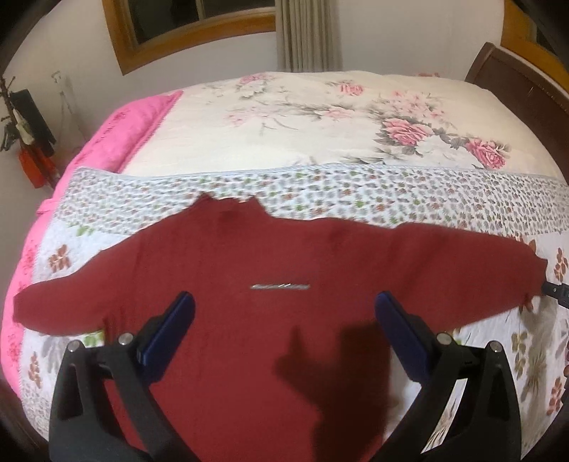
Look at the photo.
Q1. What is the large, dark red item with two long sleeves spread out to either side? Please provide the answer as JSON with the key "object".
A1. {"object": "sweater"}

Q2. Camera distance of the cream rose-print blanket seen at (338, 117) (centimeters)? Roughly is fine.
A2. ~52 cm

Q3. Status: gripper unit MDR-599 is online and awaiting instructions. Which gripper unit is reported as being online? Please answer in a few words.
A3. Unit MDR-599

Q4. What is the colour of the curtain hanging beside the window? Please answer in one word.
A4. Beige

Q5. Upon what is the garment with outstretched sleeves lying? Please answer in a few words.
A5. On floral-patterned bedding

